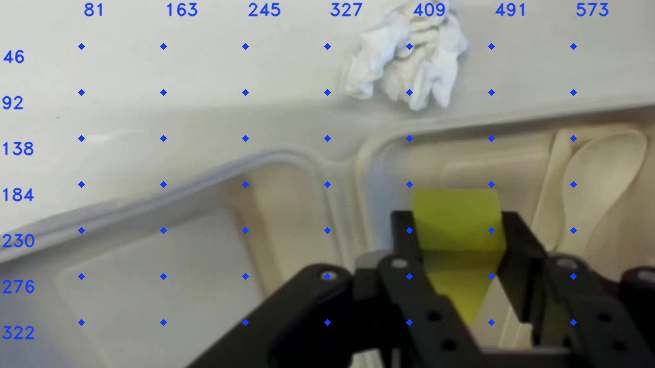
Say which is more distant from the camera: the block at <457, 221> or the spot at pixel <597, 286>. Between the block at <457, 221> and the spot at pixel <597, 286>, the greater distance from the camera belongs to the block at <457, 221>.
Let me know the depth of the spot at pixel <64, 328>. The spot at pixel <64, 328> appears at a camera distance of 183 millimeters.
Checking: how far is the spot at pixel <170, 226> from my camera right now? In camera coordinates, the spot at pixel <170, 226> has a depth of 202 millimeters.
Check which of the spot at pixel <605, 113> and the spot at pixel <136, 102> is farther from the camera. Of the spot at pixel <605, 113> and the spot at pixel <136, 102>, the more remote from the camera is the spot at pixel <136, 102>.
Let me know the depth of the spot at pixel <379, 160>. The distance from the camera to the spot at pixel <379, 160> is 207 millimeters.
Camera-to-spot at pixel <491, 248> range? The camera sees the spot at pixel <491, 248> at a depth of 150 millimeters.
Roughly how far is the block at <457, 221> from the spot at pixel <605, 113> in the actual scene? Between the block at <457, 221> and the spot at pixel <605, 113>, the distance is 94 millimeters.
